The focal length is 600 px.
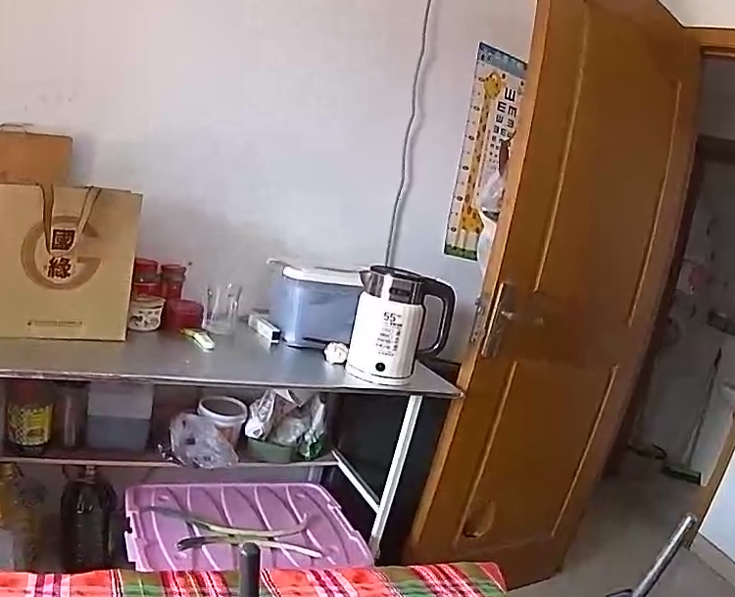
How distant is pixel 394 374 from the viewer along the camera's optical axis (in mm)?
1291

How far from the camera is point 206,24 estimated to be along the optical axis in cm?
138.7

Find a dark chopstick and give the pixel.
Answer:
(249, 595)

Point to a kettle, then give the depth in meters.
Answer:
(390, 325), 1.266 meters

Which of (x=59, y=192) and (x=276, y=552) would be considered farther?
(x=276, y=552)

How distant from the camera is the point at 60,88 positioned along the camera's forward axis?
4.138ft

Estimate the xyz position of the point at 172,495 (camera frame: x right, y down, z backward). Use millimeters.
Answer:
(-468, 469, -1342)

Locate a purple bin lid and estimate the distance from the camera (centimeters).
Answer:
[170, 530], 119.3 centimeters

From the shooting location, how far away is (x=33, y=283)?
1.075 m

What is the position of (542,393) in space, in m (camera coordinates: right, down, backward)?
(0.478, 0.234, -1.582)

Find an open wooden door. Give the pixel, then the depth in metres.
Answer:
(552, 252), 1.456 metres

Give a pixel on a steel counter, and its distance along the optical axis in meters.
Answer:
[180, 360], 1.161 meters

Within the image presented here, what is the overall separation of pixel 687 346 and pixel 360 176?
276.9 centimetres

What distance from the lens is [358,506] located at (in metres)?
1.506

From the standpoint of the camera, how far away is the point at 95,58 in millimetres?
1285

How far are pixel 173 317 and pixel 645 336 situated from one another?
56.91 inches

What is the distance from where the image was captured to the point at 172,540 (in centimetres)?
115.9

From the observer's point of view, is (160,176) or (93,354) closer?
(93,354)

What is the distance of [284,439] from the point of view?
155.1 cm

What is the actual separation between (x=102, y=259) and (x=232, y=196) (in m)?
0.446

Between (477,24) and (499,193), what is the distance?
2.178 feet

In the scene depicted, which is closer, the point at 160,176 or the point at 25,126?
the point at 25,126
